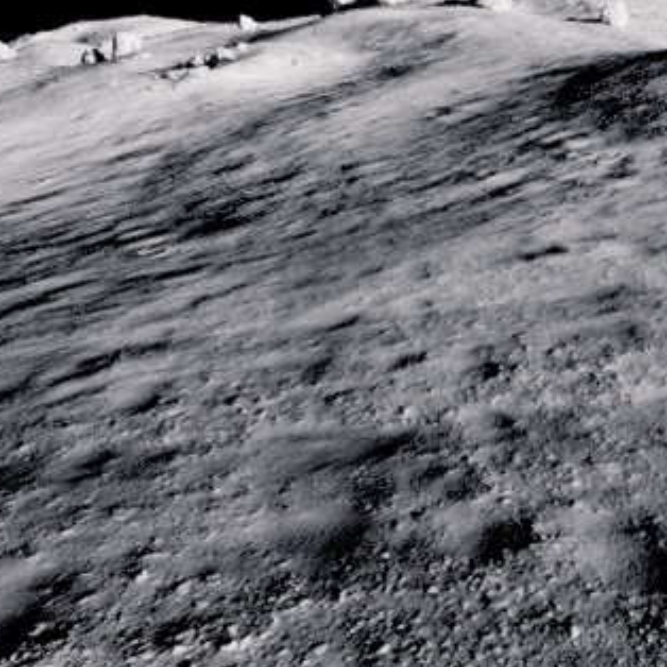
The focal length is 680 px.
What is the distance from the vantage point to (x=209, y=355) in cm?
954

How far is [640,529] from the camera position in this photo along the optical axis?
15.6 ft

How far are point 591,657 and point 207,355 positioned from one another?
6920 mm

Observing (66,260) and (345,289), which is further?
(66,260)

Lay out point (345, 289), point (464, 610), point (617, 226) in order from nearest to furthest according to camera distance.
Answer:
point (464, 610), point (345, 289), point (617, 226)

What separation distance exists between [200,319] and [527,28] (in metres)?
52.0

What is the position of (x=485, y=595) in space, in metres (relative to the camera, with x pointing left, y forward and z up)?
(-0.95, 4.17, -1.65)

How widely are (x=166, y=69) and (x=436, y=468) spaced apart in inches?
1787

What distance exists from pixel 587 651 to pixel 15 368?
863cm

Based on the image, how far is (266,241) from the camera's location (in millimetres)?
16488

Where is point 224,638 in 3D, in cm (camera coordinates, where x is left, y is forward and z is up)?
(65, 396, -182)

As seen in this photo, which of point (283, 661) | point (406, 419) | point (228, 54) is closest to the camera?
point (283, 661)

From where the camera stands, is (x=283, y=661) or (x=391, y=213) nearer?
(x=283, y=661)

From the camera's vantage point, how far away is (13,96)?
43.5 m

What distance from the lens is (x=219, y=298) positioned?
12286 mm

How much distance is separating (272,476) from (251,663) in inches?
96.7

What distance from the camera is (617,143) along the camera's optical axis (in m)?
19.6

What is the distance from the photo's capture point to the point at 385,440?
674 centimetres

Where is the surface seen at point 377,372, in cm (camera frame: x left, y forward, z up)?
(-54, 846, -50)

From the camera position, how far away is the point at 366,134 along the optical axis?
27262 mm

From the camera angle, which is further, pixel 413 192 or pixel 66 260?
pixel 413 192

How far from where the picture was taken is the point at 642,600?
4.00 m

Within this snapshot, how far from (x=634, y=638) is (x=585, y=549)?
0.93 m
